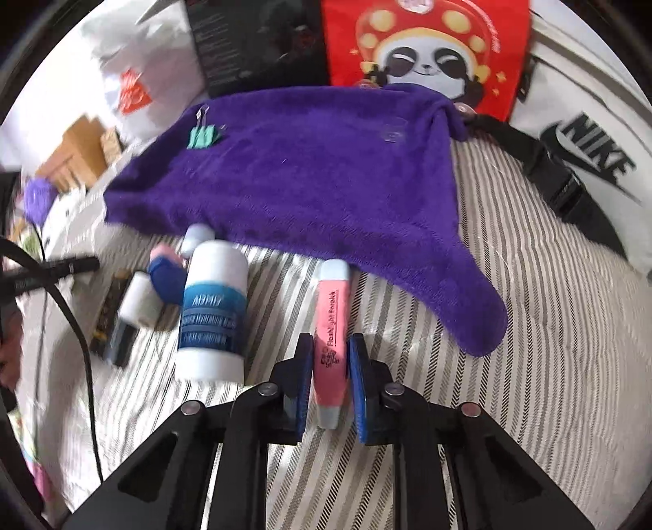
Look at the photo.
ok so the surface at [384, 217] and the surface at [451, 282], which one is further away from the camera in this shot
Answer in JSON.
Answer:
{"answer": "surface at [384, 217]"}
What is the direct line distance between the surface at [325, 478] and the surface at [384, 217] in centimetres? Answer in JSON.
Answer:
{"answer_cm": 16}
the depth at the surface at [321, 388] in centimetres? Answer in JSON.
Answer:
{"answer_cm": 10}
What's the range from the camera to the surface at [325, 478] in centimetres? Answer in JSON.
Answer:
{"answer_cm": 9}
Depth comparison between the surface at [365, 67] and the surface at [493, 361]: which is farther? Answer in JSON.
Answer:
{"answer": "surface at [365, 67]"}
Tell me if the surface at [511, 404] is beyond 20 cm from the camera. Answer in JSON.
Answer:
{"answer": false}
